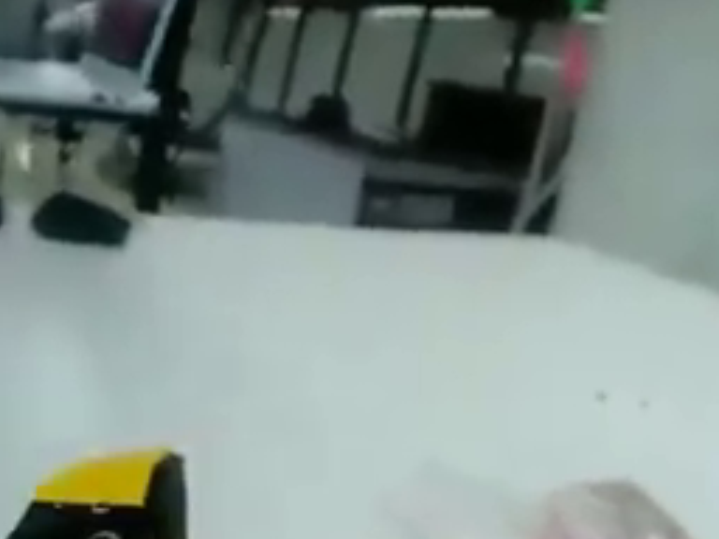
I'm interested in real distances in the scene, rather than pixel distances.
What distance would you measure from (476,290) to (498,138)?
2360mm

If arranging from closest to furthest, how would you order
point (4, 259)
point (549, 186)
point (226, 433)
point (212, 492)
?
point (212, 492) < point (226, 433) < point (4, 259) < point (549, 186)

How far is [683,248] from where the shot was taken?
229.1 centimetres

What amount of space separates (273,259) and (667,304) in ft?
1.791

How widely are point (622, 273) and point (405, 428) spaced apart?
28.55 inches

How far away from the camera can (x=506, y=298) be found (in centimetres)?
66.0

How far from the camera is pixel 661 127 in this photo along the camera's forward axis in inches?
91.94

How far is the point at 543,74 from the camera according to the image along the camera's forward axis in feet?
10.855

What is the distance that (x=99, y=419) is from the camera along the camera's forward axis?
278 millimetres

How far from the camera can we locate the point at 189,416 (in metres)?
0.305

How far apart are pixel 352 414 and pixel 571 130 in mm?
2651

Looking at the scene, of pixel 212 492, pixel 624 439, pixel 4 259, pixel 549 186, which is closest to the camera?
pixel 212 492

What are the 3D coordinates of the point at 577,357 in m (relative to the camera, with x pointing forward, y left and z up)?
(0.504, -0.191, -0.082)

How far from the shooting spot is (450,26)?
381.1 cm

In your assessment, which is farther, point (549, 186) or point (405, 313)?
point (549, 186)

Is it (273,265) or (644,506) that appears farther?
(273,265)

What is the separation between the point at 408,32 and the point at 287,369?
391.0 cm

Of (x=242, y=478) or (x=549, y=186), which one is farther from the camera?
(x=549, y=186)

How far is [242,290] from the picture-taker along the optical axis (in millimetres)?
509

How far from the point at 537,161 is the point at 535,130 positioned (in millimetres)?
155

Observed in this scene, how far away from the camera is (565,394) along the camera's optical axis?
0.421 m

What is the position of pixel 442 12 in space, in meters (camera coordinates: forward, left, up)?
(3.857, -0.531, 1.787)

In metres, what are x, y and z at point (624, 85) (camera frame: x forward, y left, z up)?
(2.457, -1.209, 0.847)
